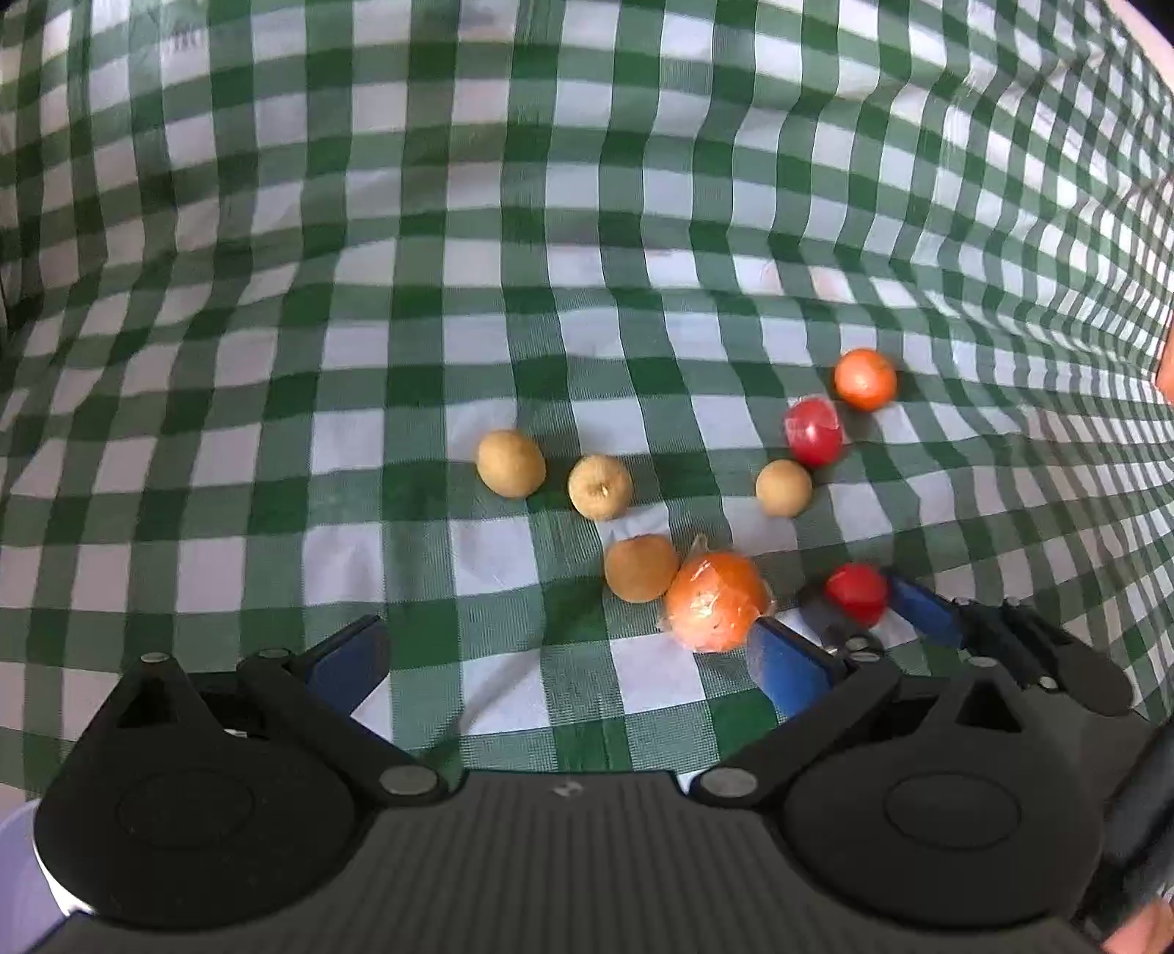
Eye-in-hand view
Q1. If the wrist camera were rolled a half turn about its viewing axis before the shot, which side of the bare orange seen at (864, 379) would the tan fruit seen at (640, 567) appear on, left or right?
A1. Right

Q2. Taking max over x of the image's centre point and the oval red fruit seen at (813, 431), which would be picked, the object or the centre?
A2. The object

Q3. Sweeping the bare orange seen at (864, 379) away from the tan fruit seen at (640, 567) means moving it which way in the image, right or left?
A3. Right

